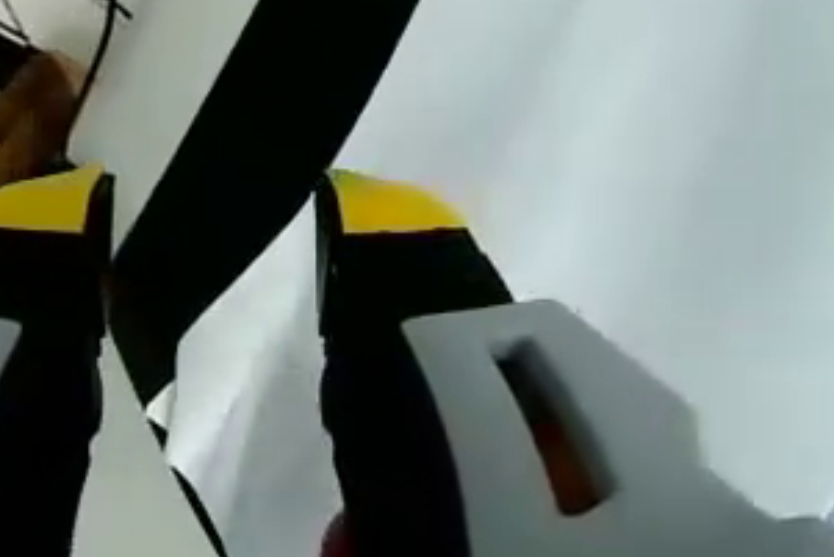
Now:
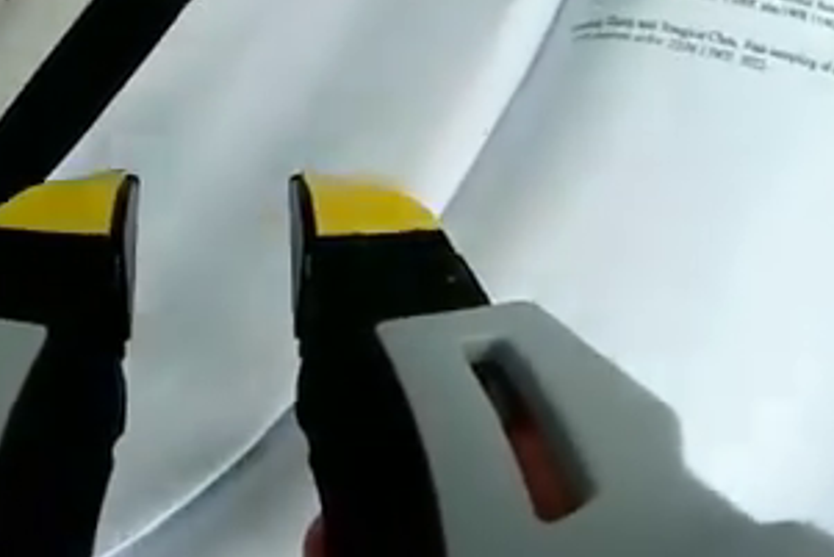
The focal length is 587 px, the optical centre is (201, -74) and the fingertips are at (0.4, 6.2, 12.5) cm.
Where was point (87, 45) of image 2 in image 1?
[279, 37]
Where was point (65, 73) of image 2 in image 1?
[256, 75]
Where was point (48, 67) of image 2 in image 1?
[231, 70]
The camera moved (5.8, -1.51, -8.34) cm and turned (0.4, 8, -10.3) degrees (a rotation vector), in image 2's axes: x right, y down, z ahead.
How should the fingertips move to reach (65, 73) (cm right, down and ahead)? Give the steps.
Same point in image 1: (256, 75)
Lens distortion: too large to triangulate
Depth ≈ 33.0 cm
Right of the camera ≈ -8.0 cm
Down from the camera ≈ 8.6 cm
From the fingertips = (right, down, depth) − fingertips = (-8.0, 8.6, 33.0) − (0.4, 6.2, 12.5) = (-8.4, 2.4, 20.5) cm
Between the fingers? no
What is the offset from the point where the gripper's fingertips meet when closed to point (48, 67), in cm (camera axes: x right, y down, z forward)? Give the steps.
Same point in image 1: (231, 70)
Lens distortion: too large to triangulate
Depth ≈ 35.1 cm
Right of the camera ≈ -9.6 cm
Down from the camera ≈ 8.9 cm
From the fingertips = (right, down, depth) − fingertips = (-9.6, 8.9, 35.1) − (0.4, 6.2, 12.5) = (-10.0, 2.7, 22.6) cm
Between the fingers? no
